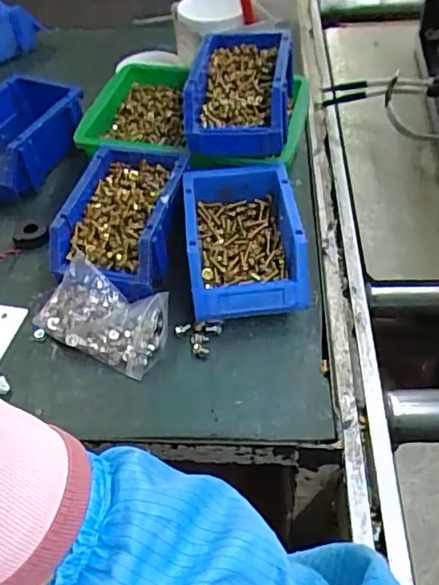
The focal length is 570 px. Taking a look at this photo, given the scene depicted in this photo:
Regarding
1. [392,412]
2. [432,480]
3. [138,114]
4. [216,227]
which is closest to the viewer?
[432,480]

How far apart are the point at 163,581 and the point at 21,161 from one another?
530mm

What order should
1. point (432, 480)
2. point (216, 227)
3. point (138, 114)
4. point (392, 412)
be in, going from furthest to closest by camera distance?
1. point (138, 114)
2. point (216, 227)
3. point (392, 412)
4. point (432, 480)

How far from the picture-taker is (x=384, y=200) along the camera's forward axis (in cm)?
68.3

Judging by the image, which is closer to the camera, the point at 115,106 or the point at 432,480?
the point at 432,480

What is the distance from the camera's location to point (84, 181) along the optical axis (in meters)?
0.591

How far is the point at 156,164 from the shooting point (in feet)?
1.978

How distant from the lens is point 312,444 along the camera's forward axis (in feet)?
1.484

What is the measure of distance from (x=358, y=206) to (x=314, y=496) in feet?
1.111

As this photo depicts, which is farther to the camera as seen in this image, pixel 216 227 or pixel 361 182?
pixel 361 182

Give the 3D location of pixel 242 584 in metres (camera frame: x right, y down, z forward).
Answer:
(0.010, 0.131, 0.252)

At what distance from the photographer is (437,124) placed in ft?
2.809

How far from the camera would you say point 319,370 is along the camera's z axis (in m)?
0.503

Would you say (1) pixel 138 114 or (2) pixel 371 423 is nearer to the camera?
(2) pixel 371 423

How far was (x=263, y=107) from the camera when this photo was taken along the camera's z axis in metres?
0.601

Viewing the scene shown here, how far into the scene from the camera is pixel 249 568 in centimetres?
25.5

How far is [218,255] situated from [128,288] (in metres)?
0.092

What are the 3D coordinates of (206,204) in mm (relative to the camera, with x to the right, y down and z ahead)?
(-13, -93, 599)

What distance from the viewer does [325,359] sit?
1.674ft

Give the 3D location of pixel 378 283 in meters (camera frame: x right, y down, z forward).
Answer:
(0.172, -0.010, 0.606)

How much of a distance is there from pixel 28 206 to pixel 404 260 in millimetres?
429

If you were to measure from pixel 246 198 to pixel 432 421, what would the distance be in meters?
0.291

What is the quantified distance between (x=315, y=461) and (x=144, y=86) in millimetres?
507
